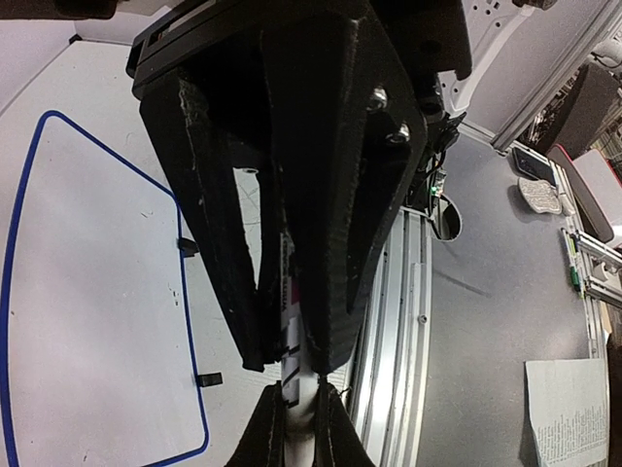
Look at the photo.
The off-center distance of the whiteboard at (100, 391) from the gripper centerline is 6 inches left.
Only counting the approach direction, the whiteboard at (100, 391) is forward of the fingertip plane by 2 inches.
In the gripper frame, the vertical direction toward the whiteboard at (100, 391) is down.
